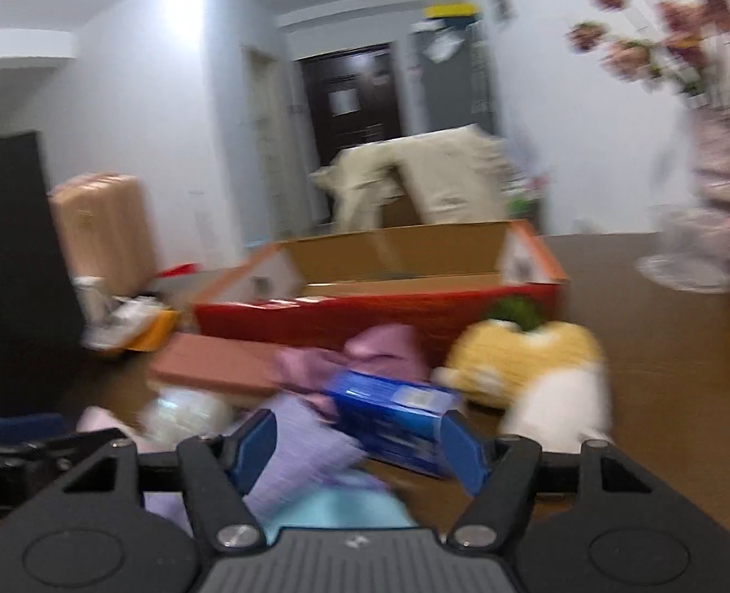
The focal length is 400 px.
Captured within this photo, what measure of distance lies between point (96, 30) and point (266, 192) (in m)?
2.306

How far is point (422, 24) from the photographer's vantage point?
8.427 ft

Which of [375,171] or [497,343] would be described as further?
[375,171]

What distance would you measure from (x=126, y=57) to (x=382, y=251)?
3.291 metres

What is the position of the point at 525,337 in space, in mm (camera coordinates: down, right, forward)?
(26, 107, 252)

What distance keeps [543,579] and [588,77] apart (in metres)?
1.485

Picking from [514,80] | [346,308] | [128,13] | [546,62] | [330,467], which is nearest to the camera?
[330,467]

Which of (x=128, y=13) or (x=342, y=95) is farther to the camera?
(x=342, y=95)

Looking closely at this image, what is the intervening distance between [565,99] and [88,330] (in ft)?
5.562

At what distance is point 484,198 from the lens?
3.618 ft

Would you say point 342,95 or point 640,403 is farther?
point 342,95

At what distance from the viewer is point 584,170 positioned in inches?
51.34

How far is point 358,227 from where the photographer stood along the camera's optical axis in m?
1.188

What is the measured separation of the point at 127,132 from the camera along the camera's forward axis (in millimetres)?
2647

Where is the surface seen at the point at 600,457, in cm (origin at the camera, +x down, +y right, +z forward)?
(3.6, 5.4, 7.5)

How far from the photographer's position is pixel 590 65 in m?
1.019

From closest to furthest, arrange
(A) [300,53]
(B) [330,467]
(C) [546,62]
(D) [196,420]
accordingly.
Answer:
(B) [330,467]
(D) [196,420]
(C) [546,62]
(A) [300,53]

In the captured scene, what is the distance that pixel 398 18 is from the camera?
391.3 cm

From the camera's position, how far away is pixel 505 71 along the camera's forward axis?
7.227ft

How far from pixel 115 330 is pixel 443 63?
3015 millimetres

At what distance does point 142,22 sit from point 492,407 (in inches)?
140.42

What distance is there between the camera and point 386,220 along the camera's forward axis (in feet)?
3.978

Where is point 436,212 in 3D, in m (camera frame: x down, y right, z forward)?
(-0.245, 0.208, 1.150)
